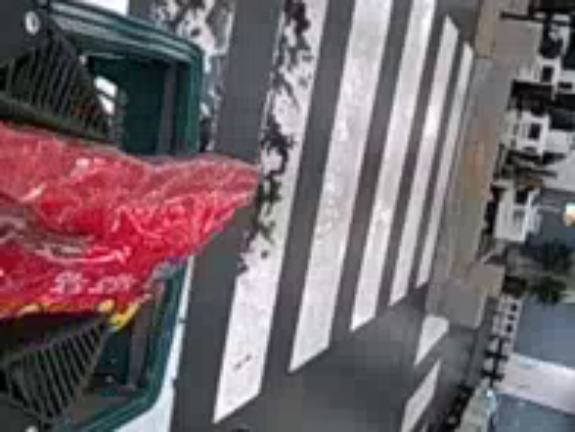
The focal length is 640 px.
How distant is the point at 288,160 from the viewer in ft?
8.741

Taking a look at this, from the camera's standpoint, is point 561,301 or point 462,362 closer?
point 462,362

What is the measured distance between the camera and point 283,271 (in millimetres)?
2850

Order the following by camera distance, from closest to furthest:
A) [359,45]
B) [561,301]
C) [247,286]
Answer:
1. [247,286]
2. [359,45]
3. [561,301]

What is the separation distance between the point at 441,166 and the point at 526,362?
356.35 inches

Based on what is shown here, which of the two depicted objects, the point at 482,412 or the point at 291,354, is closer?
the point at 291,354

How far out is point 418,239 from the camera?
5415 mm

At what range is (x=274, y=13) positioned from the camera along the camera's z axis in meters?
2.283

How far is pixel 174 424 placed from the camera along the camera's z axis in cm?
225.5

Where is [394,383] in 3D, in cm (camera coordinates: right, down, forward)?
(99.6, 154.9, 580.5)

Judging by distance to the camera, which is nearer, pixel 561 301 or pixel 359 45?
pixel 359 45

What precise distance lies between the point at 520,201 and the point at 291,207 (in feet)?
22.339

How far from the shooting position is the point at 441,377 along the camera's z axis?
8.888 metres

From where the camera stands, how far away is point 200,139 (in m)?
2.038

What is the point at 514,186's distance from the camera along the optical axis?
8.598 m

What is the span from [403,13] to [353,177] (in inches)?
40.06

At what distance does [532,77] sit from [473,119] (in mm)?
2326

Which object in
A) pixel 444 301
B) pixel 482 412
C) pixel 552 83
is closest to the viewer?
pixel 444 301

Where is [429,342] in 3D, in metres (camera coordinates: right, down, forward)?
(1.641, 1.453, 7.209)

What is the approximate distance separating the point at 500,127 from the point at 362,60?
463.1 centimetres

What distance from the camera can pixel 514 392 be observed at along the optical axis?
518.08 inches

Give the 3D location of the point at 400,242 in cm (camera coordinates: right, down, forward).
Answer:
(86.7, 20.4, 482.2)

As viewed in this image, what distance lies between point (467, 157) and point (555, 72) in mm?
2724
